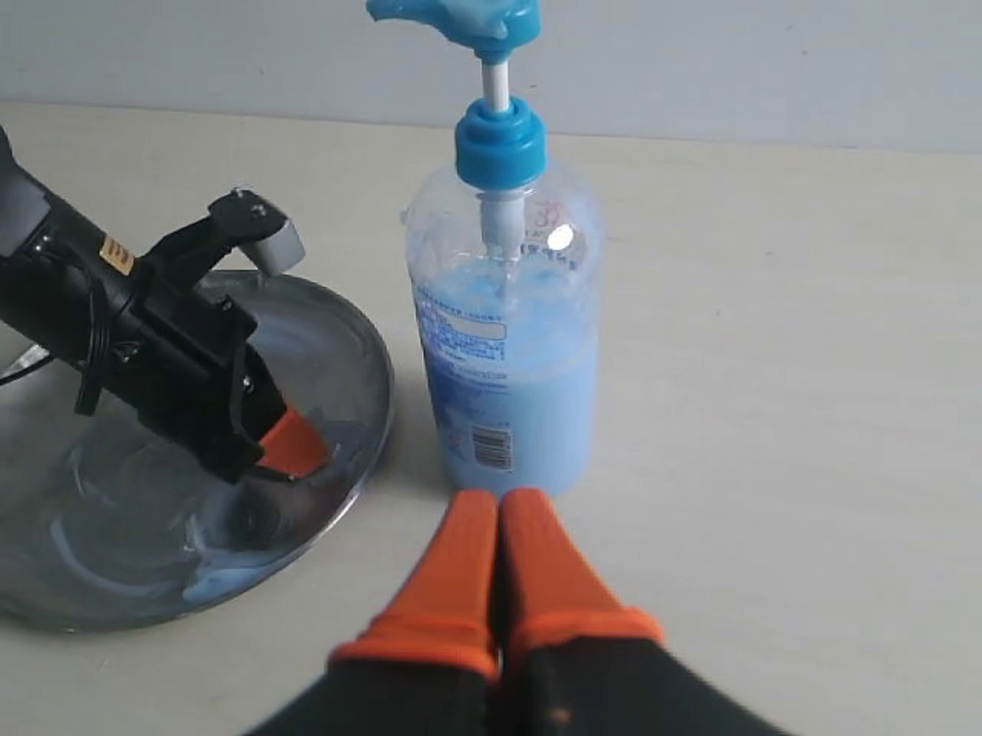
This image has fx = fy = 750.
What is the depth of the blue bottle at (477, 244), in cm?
31.7
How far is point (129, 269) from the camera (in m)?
0.340
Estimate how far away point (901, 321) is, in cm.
49.0
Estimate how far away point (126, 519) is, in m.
0.423
